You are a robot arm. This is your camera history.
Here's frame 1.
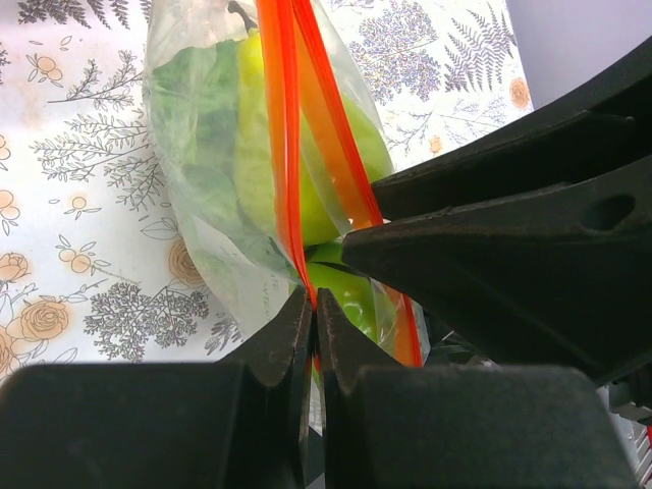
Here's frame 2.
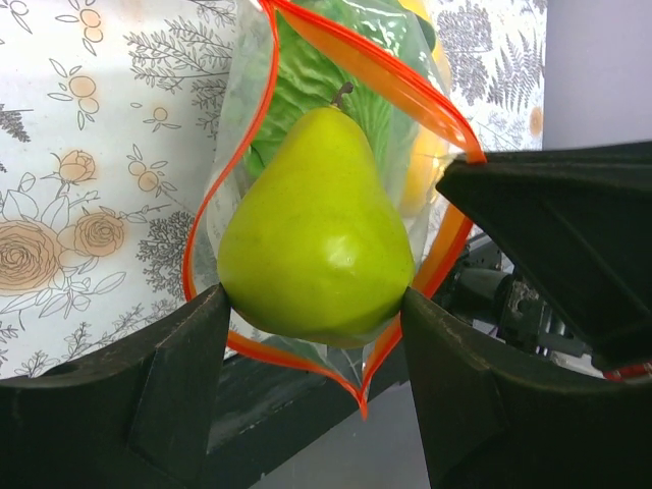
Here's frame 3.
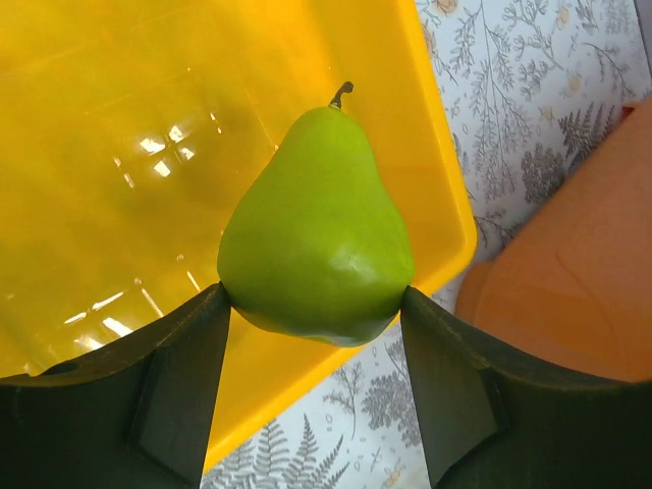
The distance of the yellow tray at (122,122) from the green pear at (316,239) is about 132 millimeters.
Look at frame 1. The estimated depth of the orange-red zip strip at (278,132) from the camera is 117 millimeters.
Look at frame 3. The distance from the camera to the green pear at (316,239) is 120 millimeters.
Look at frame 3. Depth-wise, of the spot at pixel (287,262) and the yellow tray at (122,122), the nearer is the spot at pixel (287,262).
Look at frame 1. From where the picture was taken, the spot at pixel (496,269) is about 102 millimeters away.
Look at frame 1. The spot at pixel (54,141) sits 266 millimeters from the camera.
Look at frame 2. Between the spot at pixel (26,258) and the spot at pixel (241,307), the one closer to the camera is the spot at pixel (241,307).
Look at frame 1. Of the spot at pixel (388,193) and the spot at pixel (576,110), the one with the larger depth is the spot at pixel (388,193).
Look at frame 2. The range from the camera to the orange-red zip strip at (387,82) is 132 millimeters.
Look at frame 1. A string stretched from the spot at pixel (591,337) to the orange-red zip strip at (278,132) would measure 100 millimeters.
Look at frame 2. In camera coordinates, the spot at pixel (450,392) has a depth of 91 millimeters.
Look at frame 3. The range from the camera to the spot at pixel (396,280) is 132 millimeters.
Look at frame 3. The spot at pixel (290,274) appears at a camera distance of 120 millimeters.
